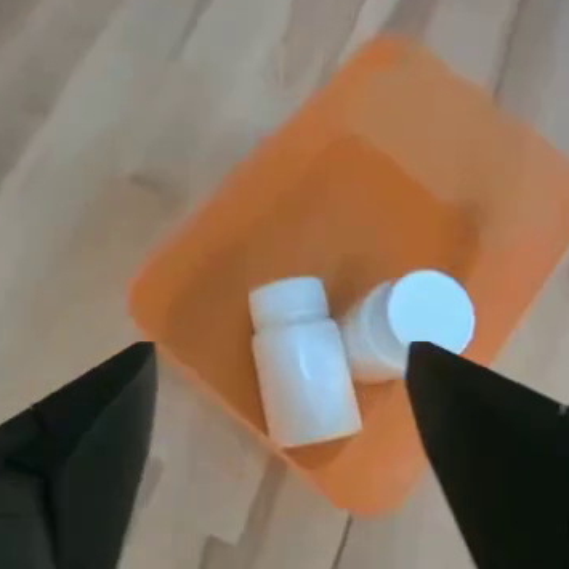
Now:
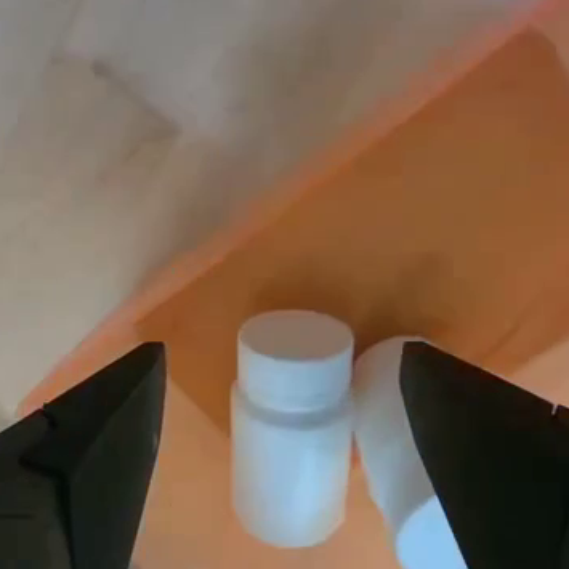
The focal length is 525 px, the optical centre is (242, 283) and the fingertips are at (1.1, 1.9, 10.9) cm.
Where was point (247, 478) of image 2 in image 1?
[274, 383]
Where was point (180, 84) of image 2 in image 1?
[186, 171]
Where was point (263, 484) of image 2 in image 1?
[293, 373]
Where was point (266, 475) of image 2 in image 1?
[293, 362]
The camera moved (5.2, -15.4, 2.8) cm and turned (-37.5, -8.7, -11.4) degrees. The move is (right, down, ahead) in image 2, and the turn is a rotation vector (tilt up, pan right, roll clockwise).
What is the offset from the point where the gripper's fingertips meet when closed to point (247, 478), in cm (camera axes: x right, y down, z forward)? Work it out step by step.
Match in image 1: (274, 383)
Lens distortion: small
With the camera's turn undone = (274, 383) rotated by (37.5, 8.7, 11.4) degrees = (380, 33)
Parallax in y = 33 - 478 = -445 px
Pixels from centre = 33 - 283 = -250 px
Depth = (focal length × move down - pixels from centre × move ahead) / parallax = (525 × (-15.4) - (-250) × 2.8) / (-445) = (-8085 - (-700)) / (-445) = -7385 / (-445) = 16.6 cm
Right of the camera = (x - centre x) × depth / focal length = (247 - 242) × 16.6 / 525 = 0.2 cm
Down from the camera = (y - centre y) × depth / focal length = (478 - 283) × 16.6 / 525 = 6.2 cm
From the fingertips = (right, down, depth) - fingertips = (0.2, 6.2, 16.6) - (1.1, 1.9, 10.9) = (-0.9, 4.3, 5.7) cm
Would the fingertips close on that exact spot? no
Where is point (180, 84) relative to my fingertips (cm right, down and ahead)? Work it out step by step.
Match in image 1: (186, 171)
Lens distortion: small
With the camera's turn undone = (186, 171) rotated by (37.5, 8.7, 11.4) degrees = (344, -336)
Parallax in y = -336 - 84 = -420 px
Pixels from centre = -336 - 283 = -619 px
Depth = (focal length × move down - pixels from centre × move ahead) / parallax = (525 × (-15.4) - (-619) × 2.8) / (-420) = (-8085 - (-1733.2)) / (-420) = -6351.8 / (-420) = 15.1 cm
Right of the camera = (x - centre x) × depth / focal length = (180 - 242) × 15.1 / 525 = -1.8 cm
Down from the camera = (y - centre y) × depth / focal length = (84 - 283) × 15.1 / 525 = -5.7 cm
From the fingertips = (right, down, depth) - fingertips = (-1.8, -5.7, 15.1) - (1.1, 1.9, 10.9) = (-2.9, -7.6, 4.2) cm
Would the fingertips close on that exact spot? no
